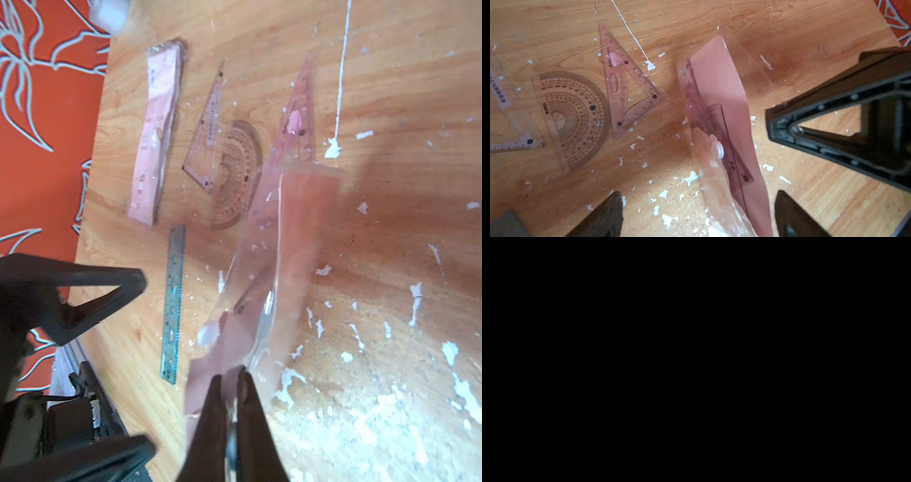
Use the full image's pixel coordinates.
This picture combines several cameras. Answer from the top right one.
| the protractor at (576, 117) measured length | 91 mm. |
